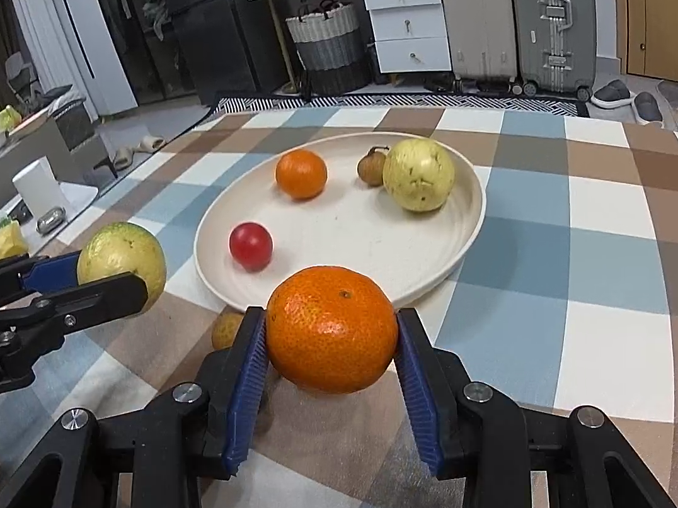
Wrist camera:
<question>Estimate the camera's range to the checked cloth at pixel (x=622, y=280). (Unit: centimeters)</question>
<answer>18.0 cm</answer>
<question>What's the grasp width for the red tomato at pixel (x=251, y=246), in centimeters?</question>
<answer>2.9 cm</answer>
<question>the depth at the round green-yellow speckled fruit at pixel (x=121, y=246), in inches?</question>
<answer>6.5 in</answer>
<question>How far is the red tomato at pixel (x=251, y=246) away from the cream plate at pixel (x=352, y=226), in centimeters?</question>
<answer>7.4 cm</answer>
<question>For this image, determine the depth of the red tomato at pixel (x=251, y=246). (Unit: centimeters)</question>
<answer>25.1 cm</answer>
